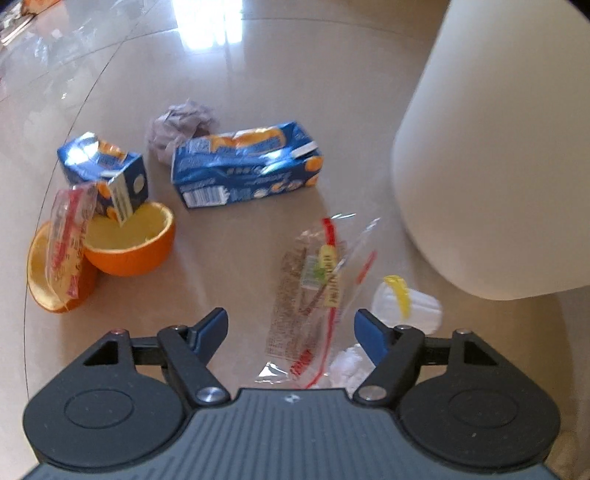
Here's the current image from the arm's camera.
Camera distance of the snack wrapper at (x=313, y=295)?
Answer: 8.3 in
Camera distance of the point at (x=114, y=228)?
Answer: 7.2 in
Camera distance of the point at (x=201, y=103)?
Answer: 10.7 in
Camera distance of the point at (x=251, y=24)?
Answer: 13.5 in
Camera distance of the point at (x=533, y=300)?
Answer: 8.8 in
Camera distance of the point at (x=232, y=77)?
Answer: 11.4 in
